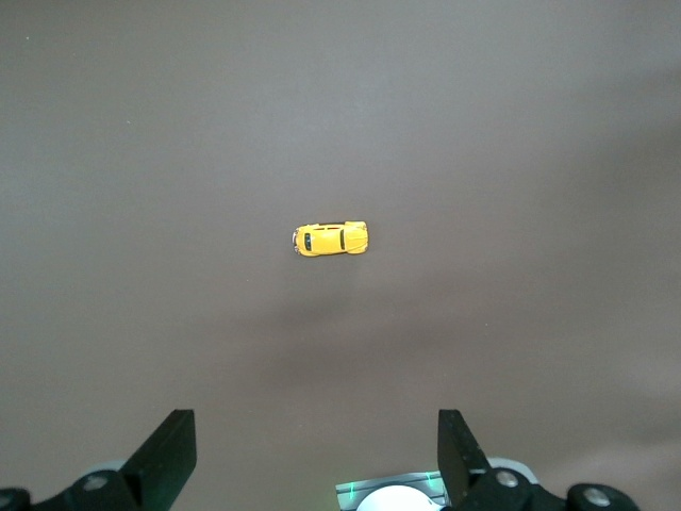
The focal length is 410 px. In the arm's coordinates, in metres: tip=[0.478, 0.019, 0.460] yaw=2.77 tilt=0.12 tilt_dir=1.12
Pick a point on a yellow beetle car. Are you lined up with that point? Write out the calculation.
Yellow beetle car: pixel (315, 240)
Spot straight below the gripper: (339, 241)
Gap right in the image ~ -0.034 m
Gap up in the image ~ 0.003 m
Image right, in the arm's axes = (cos(yaw), sin(yaw)) = (cos(2.77), sin(2.77)) = (-0.932, 0.363)
Image up, in the arm's axes = (-sin(yaw), cos(yaw)) = (-0.363, -0.932)
Move = gap right * image right + gap up * image up = -0.034 * (-0.932, 0.363) + 0.003 * (-0.363, -0.932) = (0.031, -0.015) m
New position = tip + move = (0.478, 0.019) + (0.031, -0.015) = (0.509, 0.004) m
Distance to move = sqrt(0.031**2 + (-0.015)**2) = 0.034 m
Lined up (within 0.02 m)? 0.034 >= 0.02, so no
